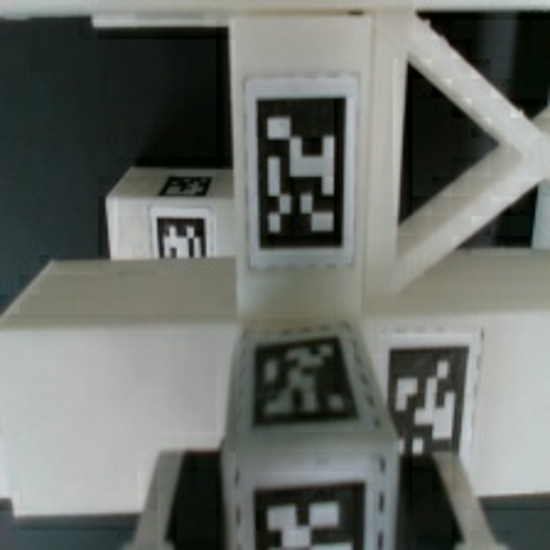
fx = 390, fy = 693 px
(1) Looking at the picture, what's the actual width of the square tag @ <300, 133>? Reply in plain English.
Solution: I'd say 2.3 cm.
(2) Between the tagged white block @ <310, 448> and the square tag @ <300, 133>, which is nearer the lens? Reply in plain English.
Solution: The closer one is the tagged white block.
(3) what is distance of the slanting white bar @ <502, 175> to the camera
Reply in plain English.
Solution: Somewhere near 9.7 cm.
